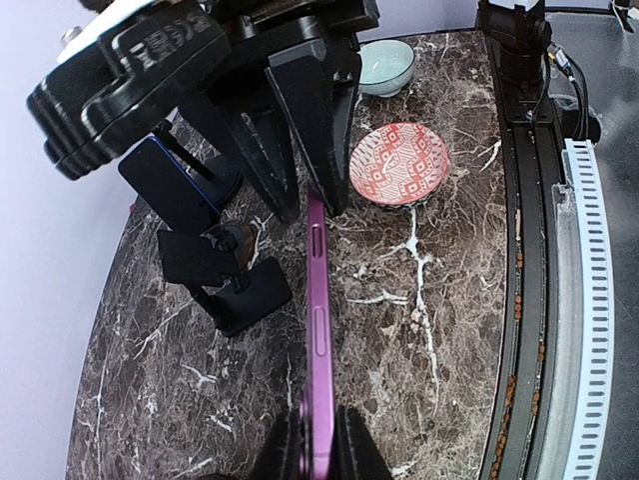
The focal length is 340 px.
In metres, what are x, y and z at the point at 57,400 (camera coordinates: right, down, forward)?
(-0.529, 0.331, 0.523)

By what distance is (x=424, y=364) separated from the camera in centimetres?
33.0

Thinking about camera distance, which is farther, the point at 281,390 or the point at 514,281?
the point at 281,390

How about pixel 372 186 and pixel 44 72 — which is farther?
pixel 44 72

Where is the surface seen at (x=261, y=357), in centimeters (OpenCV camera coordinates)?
(-6.4, 14.6, 41.3)

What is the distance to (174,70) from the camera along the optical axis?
0.066 m

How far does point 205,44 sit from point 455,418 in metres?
0.359

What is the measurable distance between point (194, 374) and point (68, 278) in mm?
370

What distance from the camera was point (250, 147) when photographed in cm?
14.2

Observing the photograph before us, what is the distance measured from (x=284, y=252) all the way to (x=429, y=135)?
0.793ft

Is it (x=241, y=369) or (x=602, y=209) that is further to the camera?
(x=241, y=369)

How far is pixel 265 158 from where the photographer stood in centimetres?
14.8

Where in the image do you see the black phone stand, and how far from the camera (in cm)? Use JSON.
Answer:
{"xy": [228, 273], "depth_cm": 36.5}

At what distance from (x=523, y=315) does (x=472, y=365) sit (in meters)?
0.075

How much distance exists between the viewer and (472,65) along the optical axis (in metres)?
0.456

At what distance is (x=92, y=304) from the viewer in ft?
2.049

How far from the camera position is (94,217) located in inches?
24.78

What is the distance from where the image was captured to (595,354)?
9.80 inches
